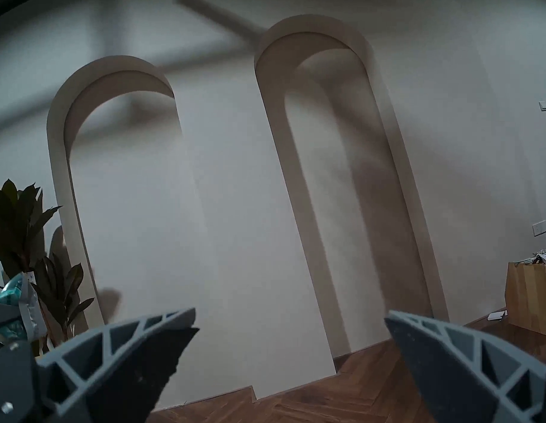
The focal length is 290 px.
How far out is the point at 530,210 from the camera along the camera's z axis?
75.58 inches

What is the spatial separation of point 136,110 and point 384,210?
1743 mm

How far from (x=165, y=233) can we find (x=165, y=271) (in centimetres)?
23.2

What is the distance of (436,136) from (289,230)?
1140 mm

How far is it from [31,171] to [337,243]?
6.258 ft

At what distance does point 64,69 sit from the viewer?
65.56 inches

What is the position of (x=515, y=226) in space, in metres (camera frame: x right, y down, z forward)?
(1.662, 0.083, 1.757)

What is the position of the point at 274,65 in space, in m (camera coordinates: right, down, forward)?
(0.004, -0.993, 1.964)

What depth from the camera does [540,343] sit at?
3.746 ft

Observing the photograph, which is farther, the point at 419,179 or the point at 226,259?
the point at 419,179

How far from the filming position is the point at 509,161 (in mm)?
1810

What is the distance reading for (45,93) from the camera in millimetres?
1641

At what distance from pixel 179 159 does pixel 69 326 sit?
1.161m

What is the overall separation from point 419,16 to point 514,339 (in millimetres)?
2178

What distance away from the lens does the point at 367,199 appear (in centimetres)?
190.1

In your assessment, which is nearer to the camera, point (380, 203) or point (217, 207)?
point (217, 207)

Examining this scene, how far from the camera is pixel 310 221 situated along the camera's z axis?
1.862 m

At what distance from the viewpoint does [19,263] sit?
4.494 feet

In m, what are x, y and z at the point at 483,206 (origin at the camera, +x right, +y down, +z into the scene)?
(1.386, -0.045, 1.754)

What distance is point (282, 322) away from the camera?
159.0 cm

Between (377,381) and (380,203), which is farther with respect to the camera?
(380,203)
